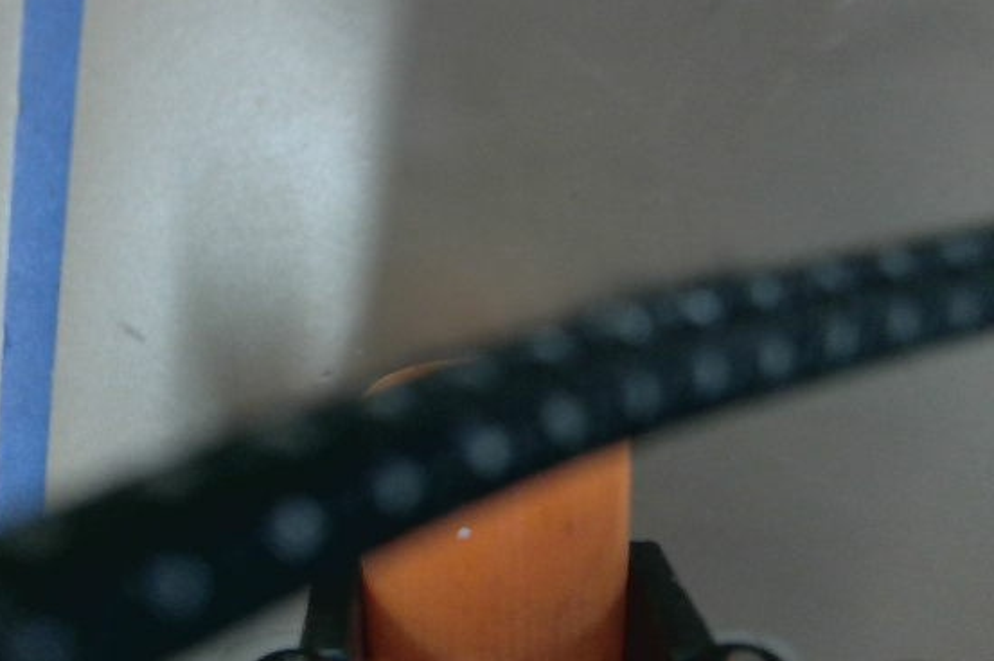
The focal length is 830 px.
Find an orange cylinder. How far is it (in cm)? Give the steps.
Position in the image: (497, 609)
Endpoints: (365, 581), (624, 581)
Size in the image = 624 - 365 = 259 px
Real size ≈ 4.1 cm
Distance from the camera = focal length * real size / size in the image = 830 * 4.1 / 259 = 13.1 cm
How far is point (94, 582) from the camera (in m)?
0.130
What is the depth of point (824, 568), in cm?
17.4
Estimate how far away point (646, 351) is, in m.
0.159
